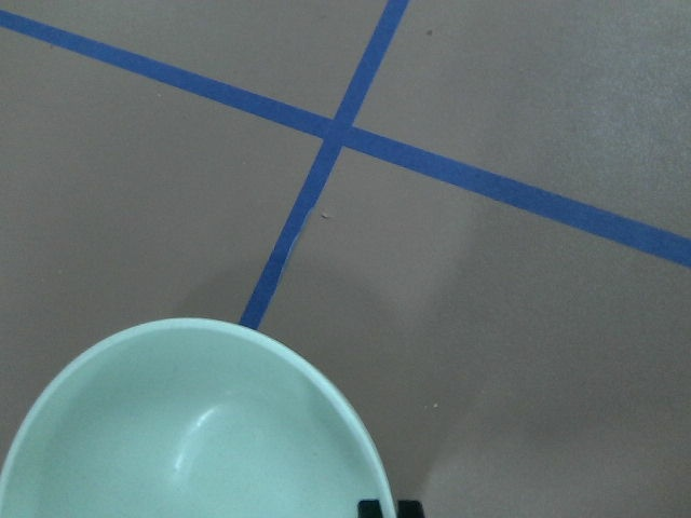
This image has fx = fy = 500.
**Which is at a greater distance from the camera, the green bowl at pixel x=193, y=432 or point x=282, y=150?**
point x=282, y=150

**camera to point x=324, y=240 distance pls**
22.5 centimetres

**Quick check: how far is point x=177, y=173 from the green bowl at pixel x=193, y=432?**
12.7 centimetres

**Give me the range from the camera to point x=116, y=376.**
18.9 centimetres

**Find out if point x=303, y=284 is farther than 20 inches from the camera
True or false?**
false

